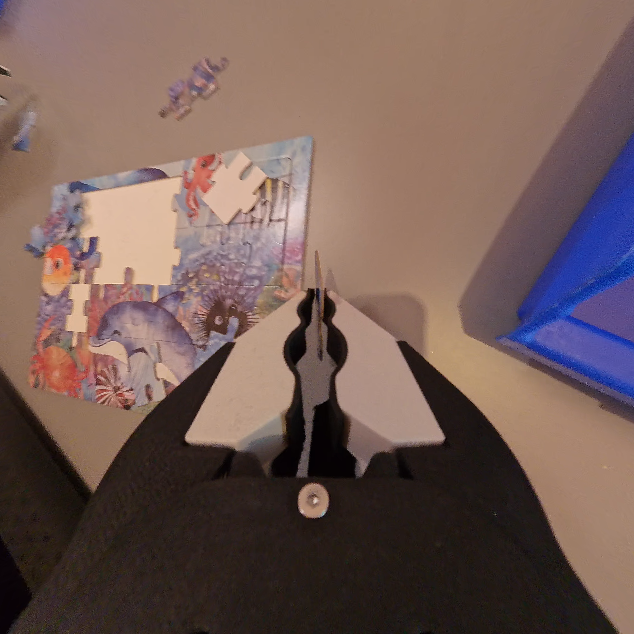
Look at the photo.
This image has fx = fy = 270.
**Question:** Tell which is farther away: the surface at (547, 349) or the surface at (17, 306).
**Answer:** The surface at (17, 306) sits farther back.

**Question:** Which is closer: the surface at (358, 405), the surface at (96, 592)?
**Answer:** That's the surface at (96, 592).

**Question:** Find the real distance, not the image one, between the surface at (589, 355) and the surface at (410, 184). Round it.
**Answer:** 0.12 m

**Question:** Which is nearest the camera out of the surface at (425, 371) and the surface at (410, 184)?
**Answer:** The surface at (425, 371) is in front.

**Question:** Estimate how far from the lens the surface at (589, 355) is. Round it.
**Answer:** 0.09 m from the camera.

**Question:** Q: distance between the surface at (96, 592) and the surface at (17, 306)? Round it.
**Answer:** About 0.40 m apart.

